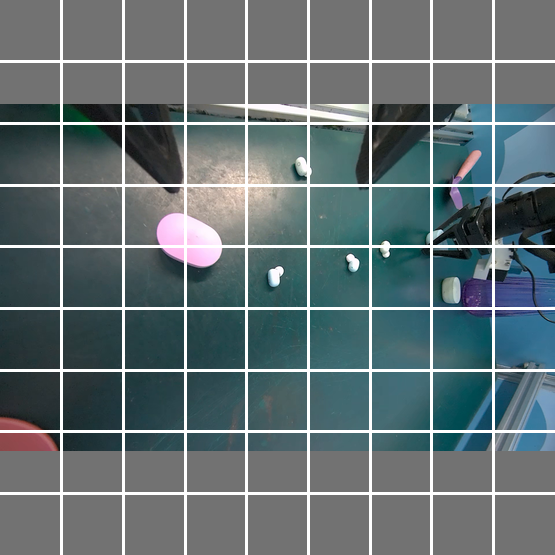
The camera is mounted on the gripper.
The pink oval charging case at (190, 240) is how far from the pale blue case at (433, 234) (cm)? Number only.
50.0
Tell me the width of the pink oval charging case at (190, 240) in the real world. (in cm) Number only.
4.0
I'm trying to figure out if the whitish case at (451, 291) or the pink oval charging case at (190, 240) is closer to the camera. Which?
pink oval charging case
